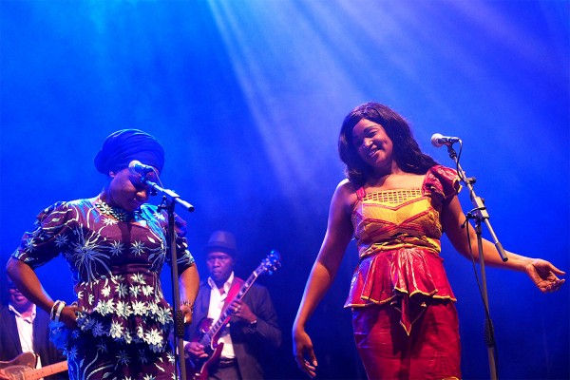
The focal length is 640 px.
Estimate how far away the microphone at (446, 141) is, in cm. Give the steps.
Edge pixels: (431, 143), (459, 138)
Actual size parallel to the image plane ≈ 14.0 cm
Apparent size = sqrt((459 - 431)^2 + (143 - 138)^2) = 28 px
Distance = focal length * actual size / apparent size = 640 * 14.0 / 28 = 320.0 cm
